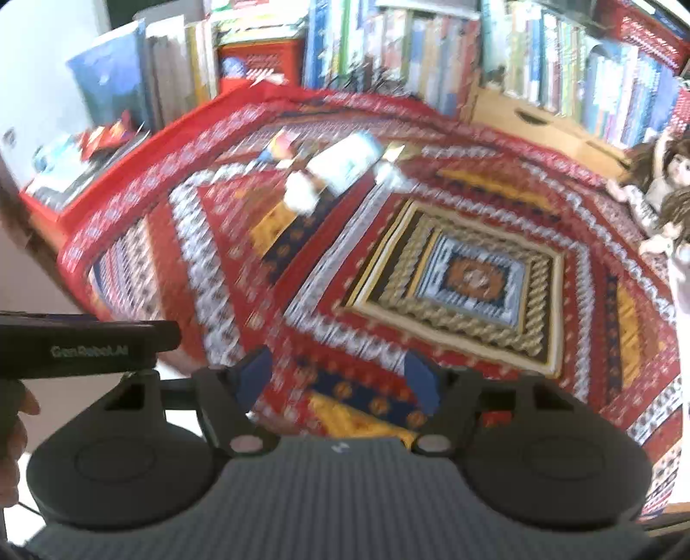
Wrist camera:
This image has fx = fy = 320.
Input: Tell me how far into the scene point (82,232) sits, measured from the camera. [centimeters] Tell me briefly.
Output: 33.5 cm, roughly.
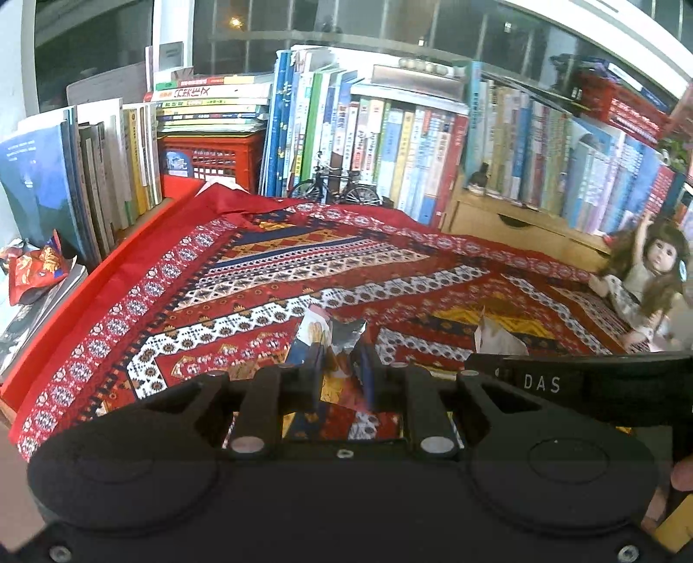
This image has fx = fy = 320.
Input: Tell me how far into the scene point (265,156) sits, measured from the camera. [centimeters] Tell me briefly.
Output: 56.6 cm, roughly.
